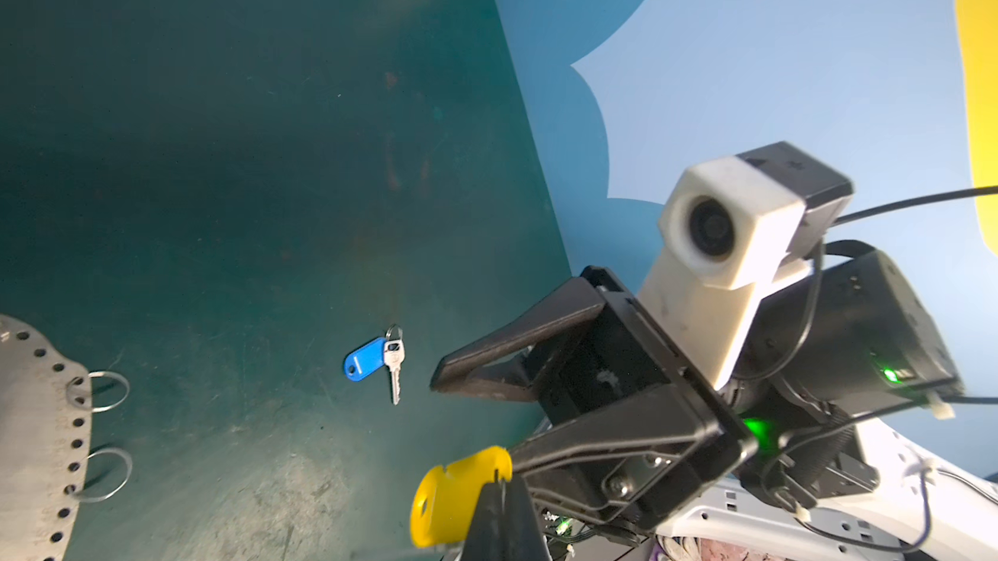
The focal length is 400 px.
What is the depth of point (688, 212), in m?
0.133
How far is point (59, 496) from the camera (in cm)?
18.9
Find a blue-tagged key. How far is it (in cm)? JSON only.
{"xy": [365, 361], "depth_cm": 33.3}
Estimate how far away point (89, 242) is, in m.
0.213
